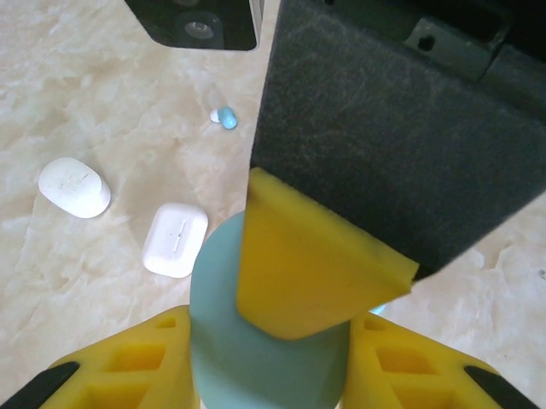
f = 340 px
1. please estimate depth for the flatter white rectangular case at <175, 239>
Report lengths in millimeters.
About 260 millimeters.
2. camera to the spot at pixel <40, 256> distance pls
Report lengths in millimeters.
Close to 281 millimeters.
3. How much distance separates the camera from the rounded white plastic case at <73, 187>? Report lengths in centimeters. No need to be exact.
27 centimeters.
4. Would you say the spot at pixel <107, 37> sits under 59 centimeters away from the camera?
yep
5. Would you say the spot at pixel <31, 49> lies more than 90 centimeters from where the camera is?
nope
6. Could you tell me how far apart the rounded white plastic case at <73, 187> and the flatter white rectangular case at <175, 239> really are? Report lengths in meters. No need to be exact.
Estimated: 0.10 meters.
